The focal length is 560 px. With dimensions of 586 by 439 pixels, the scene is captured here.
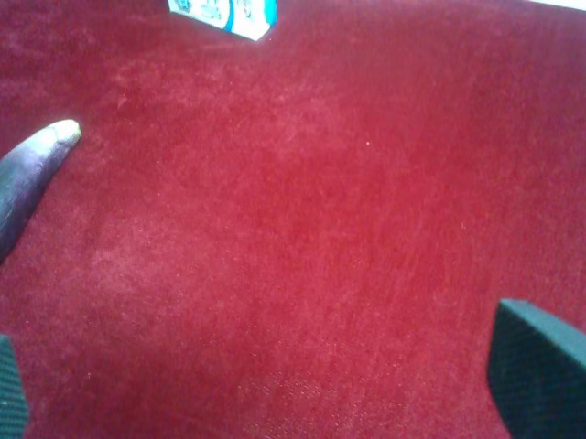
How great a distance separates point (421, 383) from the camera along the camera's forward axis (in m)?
0.36

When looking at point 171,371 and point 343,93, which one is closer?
point 171,371

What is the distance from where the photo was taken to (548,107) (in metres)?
0.51

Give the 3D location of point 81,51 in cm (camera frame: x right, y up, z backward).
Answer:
(-21.3, 17.6, -55.6)

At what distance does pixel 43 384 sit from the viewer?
1.205ft

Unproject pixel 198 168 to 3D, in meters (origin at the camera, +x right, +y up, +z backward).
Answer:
(-0.083, 0.052, -0.467)

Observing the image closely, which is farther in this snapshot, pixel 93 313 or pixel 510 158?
pixel 510 158

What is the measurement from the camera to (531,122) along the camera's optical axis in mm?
494

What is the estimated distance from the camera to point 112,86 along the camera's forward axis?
0.53 meters

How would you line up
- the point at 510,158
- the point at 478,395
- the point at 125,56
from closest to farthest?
the point at 478,395
the point at 510,158
the point at 125,56

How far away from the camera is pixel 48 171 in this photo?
0.45 metres

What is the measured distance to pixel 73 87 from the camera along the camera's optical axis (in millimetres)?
526

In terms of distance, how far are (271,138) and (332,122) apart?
0.188 feet

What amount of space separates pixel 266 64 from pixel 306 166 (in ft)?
0.45

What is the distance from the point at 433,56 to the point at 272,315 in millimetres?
316

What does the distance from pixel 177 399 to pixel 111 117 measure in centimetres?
26.7

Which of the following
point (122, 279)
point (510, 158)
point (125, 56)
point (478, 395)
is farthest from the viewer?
point (125, 56)

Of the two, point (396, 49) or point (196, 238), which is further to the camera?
point (396, 49)

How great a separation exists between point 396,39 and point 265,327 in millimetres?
336

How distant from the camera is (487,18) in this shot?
0.58m

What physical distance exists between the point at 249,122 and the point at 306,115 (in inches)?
2.00

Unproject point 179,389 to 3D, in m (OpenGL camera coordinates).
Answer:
(-0.076, -0.102, -0.364)

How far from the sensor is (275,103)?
1.676ft
